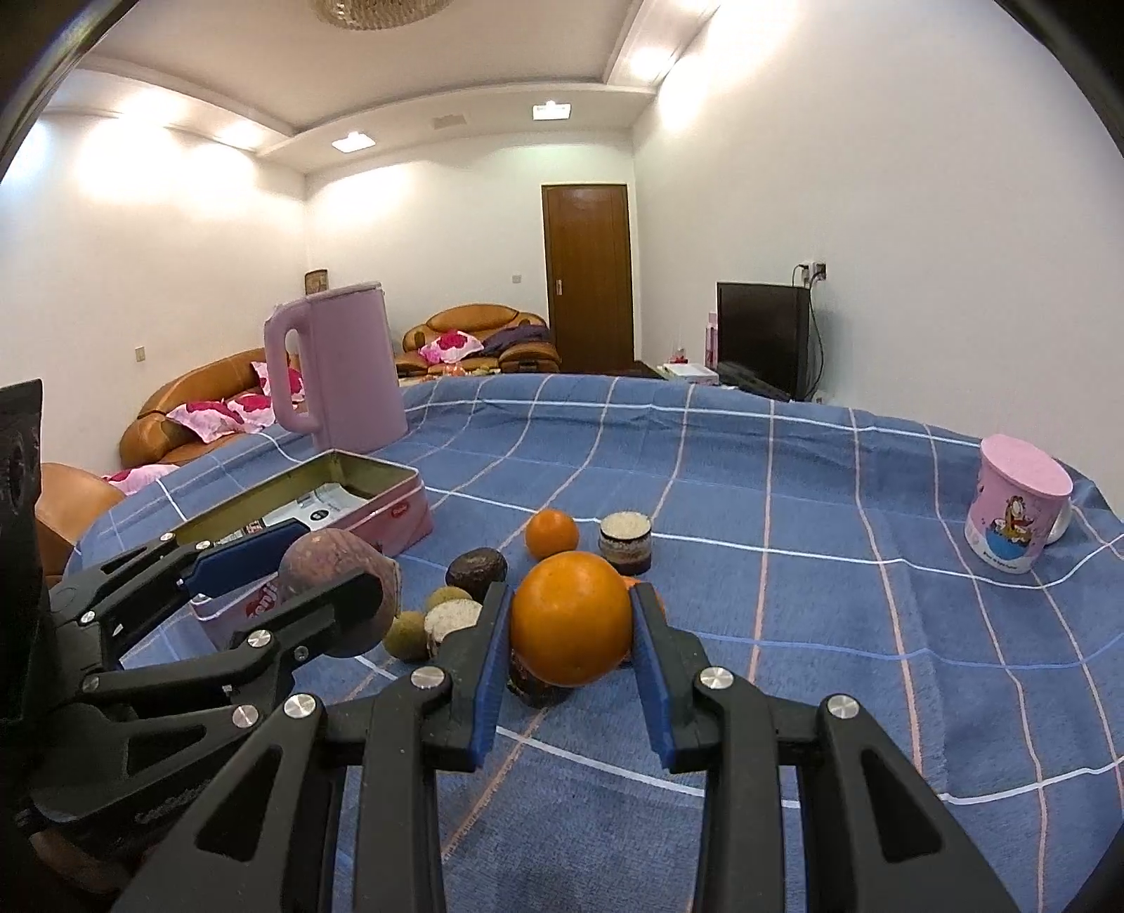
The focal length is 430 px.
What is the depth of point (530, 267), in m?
4.00
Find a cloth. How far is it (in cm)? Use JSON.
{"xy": [808, 562], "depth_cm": 26.0}
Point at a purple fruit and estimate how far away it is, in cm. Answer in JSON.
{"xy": [324, 555], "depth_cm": 13.3}
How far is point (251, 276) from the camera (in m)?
2.73
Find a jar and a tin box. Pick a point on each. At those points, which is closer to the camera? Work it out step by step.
Jar: pixel (626, 541), depth ≈ 26.2 cm
Tin box: pixel (394, 506), depth ≈ 29.4 cm
Comparison: 26.2 < 29.4
Closer to the camera: jar
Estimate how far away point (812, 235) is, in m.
1.32
